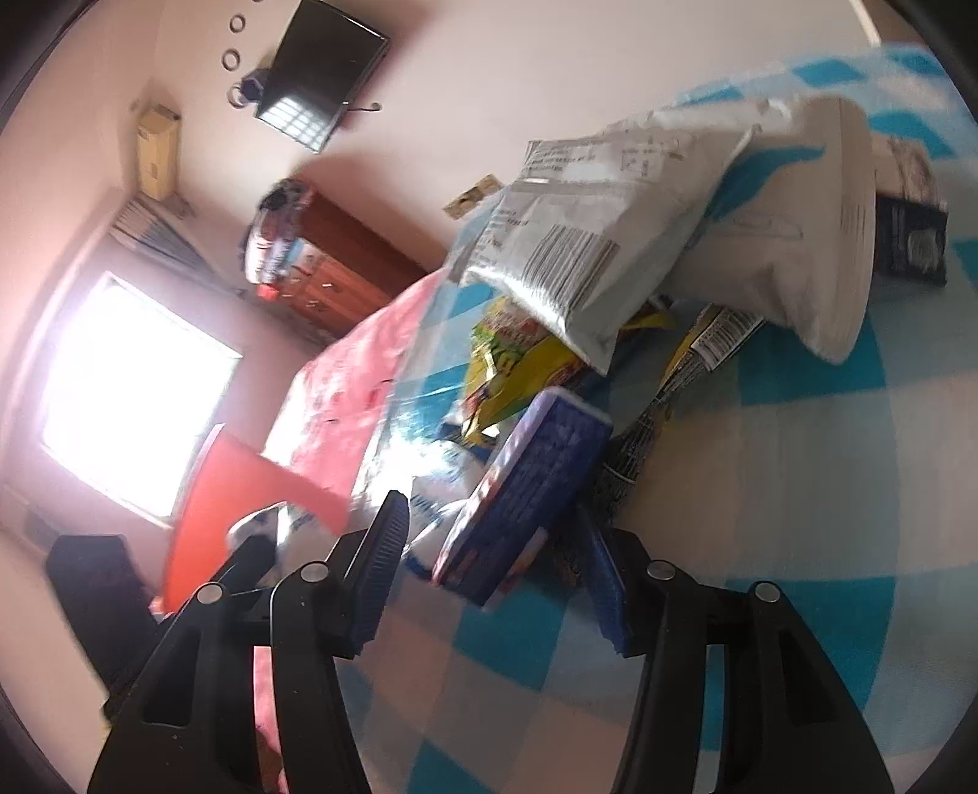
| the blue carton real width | 2.7 centimeters |
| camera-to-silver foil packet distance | 12.2 centimeters |
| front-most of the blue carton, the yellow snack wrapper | the blue carton |
